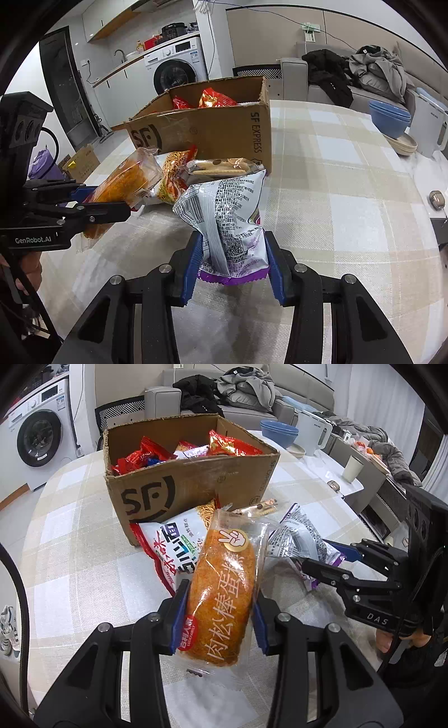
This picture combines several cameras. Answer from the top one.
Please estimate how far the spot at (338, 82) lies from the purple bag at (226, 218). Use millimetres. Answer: 1457 mm
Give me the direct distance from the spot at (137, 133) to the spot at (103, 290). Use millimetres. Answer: 232 mm
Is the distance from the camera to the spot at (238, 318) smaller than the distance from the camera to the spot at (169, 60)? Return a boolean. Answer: true
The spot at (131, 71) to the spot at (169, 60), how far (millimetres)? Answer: 687 mm
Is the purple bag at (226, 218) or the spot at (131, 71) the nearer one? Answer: the purple bag at (226, 218)
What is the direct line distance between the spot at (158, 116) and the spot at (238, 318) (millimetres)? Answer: 247 mm
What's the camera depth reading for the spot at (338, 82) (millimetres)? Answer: 923 mm
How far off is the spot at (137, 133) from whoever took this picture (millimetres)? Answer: 220 mm
